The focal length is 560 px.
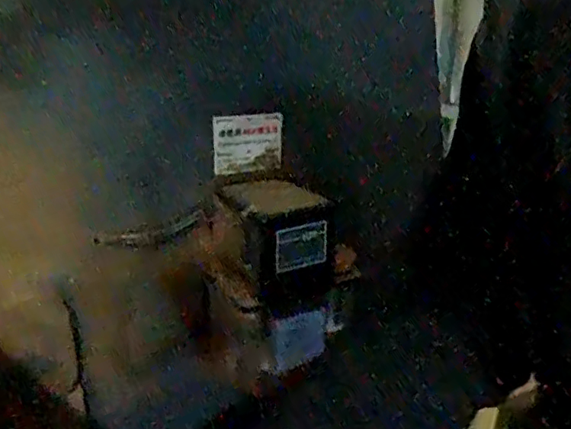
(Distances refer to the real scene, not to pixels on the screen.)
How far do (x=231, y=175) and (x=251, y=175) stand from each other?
24mm

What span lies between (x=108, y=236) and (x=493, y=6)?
15.51 inches

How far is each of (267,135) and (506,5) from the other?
251mm

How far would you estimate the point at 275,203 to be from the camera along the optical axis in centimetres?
61.4

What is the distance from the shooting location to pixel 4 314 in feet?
1.680

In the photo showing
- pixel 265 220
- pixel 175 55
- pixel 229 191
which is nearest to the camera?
pixel 175 55

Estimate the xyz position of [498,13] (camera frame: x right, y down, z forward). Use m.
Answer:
(0.168, -0.158, 0.446)

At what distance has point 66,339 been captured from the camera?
0.531 m

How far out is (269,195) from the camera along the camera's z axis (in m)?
0.608

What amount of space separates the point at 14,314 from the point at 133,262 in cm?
11.6

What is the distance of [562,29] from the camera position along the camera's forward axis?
0.462 m

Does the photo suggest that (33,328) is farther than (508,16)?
Yes

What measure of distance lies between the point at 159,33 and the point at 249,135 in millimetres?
247

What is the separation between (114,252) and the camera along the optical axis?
0.550 meters

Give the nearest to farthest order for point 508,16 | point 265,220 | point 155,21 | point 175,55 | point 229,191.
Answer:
point 155,21
point 175,55
point 508,16
point 265,220
point 229,191

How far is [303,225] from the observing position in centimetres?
51.8

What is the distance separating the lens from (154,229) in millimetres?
562

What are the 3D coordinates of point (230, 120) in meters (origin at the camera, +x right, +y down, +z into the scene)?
(-0.054, -0.091, 0.545)

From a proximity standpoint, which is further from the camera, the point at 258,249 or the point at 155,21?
the point at 258,249

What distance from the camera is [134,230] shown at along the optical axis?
550 mm

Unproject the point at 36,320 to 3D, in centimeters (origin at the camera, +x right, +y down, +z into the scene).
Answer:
(-22.9, 9.8, 51.4)

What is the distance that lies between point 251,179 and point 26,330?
0.264 m

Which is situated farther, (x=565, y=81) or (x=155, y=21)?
(x=565, y=81)
